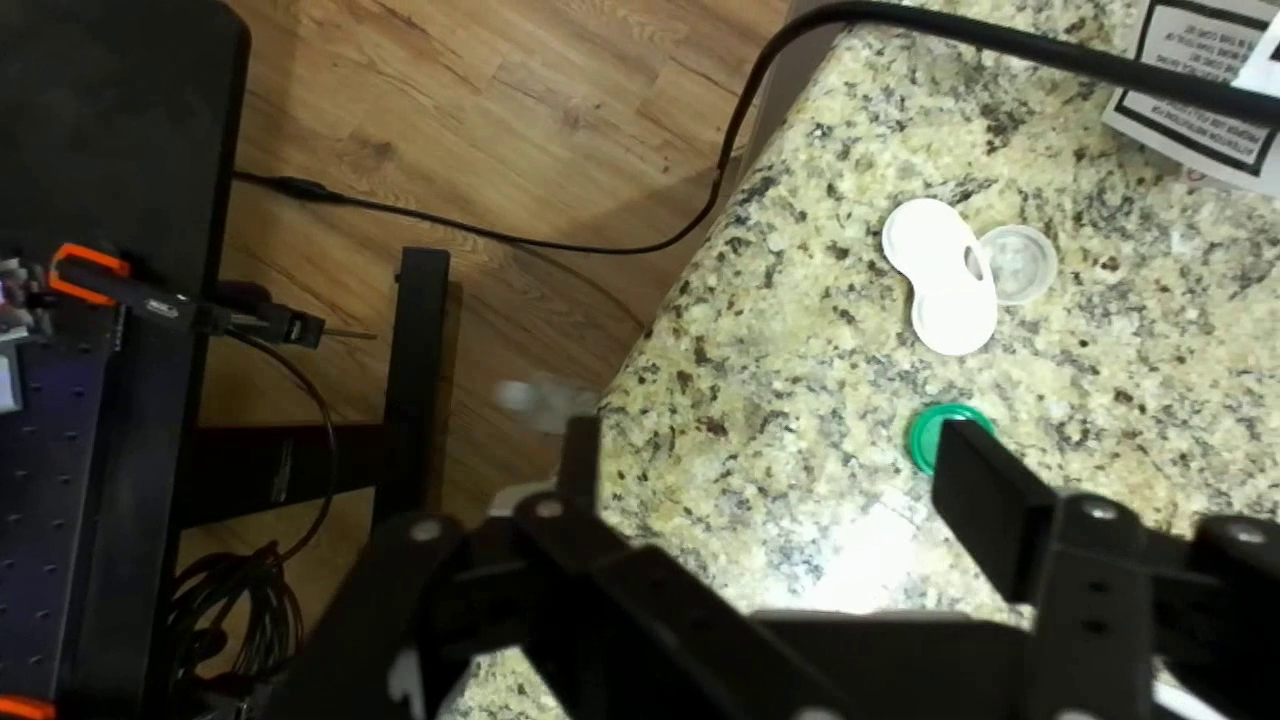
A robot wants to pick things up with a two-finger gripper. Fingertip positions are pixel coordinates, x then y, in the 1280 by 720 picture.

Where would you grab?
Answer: [[895, 186], [983, 370]]

